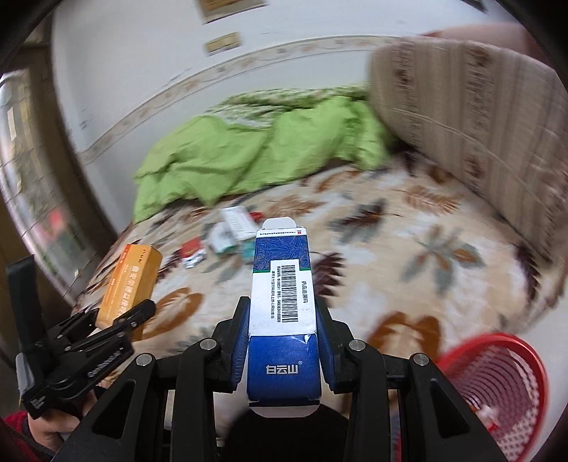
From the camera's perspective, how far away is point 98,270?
61.8 centimetres

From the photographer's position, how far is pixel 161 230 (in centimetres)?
69.8

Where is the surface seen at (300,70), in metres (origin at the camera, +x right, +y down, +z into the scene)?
(0.097, -0.828, 0.790)

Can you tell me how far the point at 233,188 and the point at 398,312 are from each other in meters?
0.648

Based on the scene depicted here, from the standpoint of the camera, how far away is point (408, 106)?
44.7cm

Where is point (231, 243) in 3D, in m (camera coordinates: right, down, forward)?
(-0.101, -0.004, 0.449)

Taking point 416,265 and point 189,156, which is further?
point 189,156

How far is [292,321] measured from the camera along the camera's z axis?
0.104 metres

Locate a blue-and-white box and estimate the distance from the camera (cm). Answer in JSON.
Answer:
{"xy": [282, 302], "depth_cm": 11.2}

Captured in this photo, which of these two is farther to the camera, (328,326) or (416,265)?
(416,265)

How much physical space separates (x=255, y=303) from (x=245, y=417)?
190 millimetres

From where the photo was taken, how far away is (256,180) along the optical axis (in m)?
0.740

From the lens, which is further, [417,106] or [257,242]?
[417,106]

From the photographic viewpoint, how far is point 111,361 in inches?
3.88

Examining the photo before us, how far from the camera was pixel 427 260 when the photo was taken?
27.9 cm

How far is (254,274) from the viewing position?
12.6 cm

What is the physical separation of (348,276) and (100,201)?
1425 mm

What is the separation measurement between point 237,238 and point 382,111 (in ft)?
2.056
